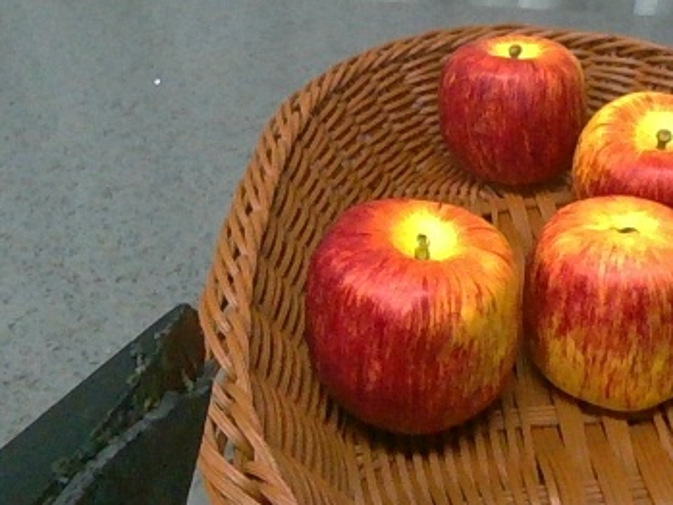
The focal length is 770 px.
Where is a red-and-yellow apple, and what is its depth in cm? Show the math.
Position in the image: (510, 87)
Edges: (511, 35), (511, 184)
Size in pixels = 184 - 35 = 149 px
True size ≈ 7.0 cm
Distance = focal length × true size / size in pixels = 770 × 7.0 / 149 = 36.2 cm
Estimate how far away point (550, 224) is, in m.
0.263
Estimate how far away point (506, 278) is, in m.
0.230
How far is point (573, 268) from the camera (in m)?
0.242
